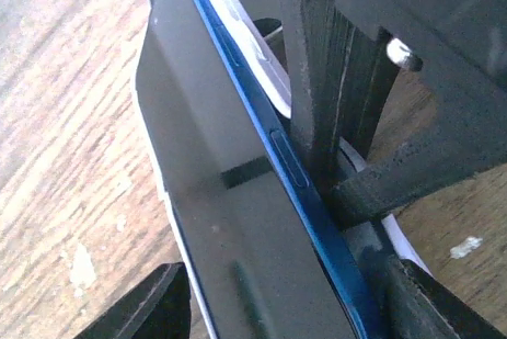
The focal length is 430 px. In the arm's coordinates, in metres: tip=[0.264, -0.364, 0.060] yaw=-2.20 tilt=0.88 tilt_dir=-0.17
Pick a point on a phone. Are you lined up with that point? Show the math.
Phone: at (287, 303)
Going straight down, the gripper lands at: (295, 287)
Gap right in the image ≈ -0.005 m
Gap up in the image ≈ -0.004 m
Image right, in the arm's axes = (cos(yaw), sin(yaw)) = (cos(-2.20), sin(-2.20)) = (-0.589, -0.808)
Image up, in the arm's axes = (-sin(yaw), cos(yaw)) = (0.808, -0.589)
Move = gap right × image right + gap up × image up = -0.005 × (-0.589, -0.808) + (-0.004) × (0.808, -0.589) = (0.000, 0.006) m
New position = tip + move = (0.264, -0.364) + (0.000, 0.006) = (0.264, -0.358) m
Length of the move = √(0.000² + 0.006²) = 0.006 m
Lined up (within 0.02 m)? 0.006 < 0.02, so yes
